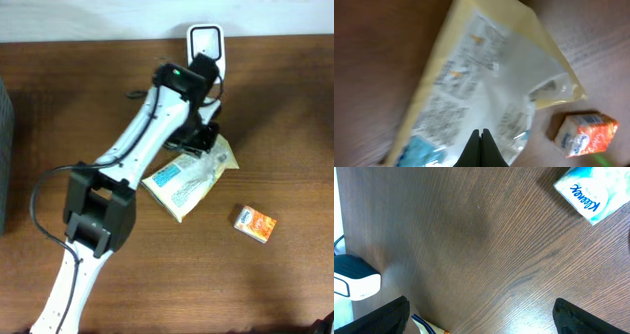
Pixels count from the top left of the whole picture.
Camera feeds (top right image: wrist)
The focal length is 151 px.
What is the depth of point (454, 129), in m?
0.138
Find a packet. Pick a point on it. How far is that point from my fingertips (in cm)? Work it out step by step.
Where the fingertips would meet: pixel (480, 136), depth ≈ 9.5 cm
Packet: pixel (586, 134), depth ≈ 19.0 cm
Forward = object depth - fingertip depth = 19.0 - 9.5 = 9.5 cm
Right of the fingertips ≈ 13.4 cm
Down from the fingertips ≈ 3.1 cm
Total distance = √(forward² + right² + down²) = √(9.5² + 13.4² + 3.1²) = 16.7 cm
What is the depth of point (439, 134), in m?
0.138
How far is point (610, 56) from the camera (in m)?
0.184
